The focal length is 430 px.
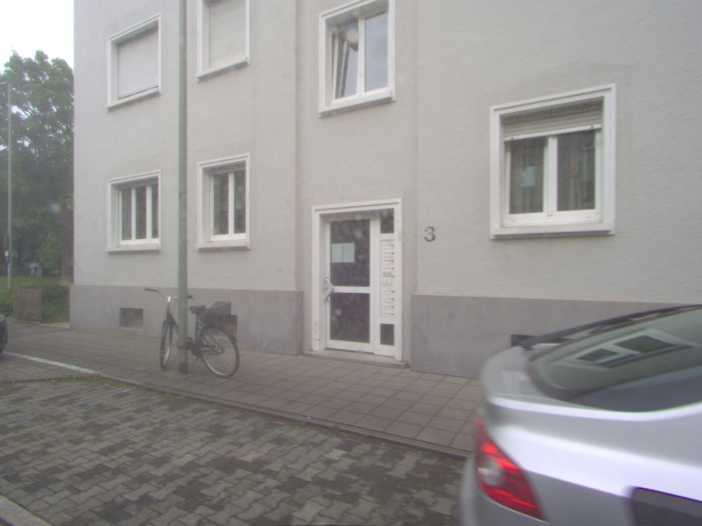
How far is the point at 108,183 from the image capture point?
9.47 m

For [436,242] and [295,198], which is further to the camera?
[295,198]

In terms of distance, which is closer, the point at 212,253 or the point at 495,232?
the point at 495,232

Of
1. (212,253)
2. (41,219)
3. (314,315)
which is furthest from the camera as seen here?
(41,219)

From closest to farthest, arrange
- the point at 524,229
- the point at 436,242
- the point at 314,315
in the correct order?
1. the point at 524,229
2. the point at 436,242
3. the point at 314,315

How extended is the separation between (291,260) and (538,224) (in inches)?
144

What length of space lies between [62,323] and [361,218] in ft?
29.2

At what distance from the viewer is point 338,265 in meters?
7.02

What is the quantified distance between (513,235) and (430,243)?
106 cm

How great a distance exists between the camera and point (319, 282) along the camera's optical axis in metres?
6.94

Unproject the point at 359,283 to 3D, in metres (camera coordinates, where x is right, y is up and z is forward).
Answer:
(0.13, -0.32, 6.76)

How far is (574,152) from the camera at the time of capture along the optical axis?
18.3 ft

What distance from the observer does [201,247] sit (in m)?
7.90

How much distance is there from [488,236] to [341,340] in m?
2.83

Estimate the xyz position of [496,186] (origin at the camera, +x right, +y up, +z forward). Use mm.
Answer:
(1814, 922, 5564)

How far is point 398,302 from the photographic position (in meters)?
6.29

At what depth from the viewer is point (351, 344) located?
22.5ft

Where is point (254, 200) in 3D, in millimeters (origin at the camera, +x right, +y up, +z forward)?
(-1681, 1048, 7415)

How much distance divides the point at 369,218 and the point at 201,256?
3444 millimetres

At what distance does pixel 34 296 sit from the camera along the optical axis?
11.0 m

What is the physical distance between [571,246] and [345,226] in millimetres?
3185

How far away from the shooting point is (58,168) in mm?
23739

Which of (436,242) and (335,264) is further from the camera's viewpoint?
(335,264)
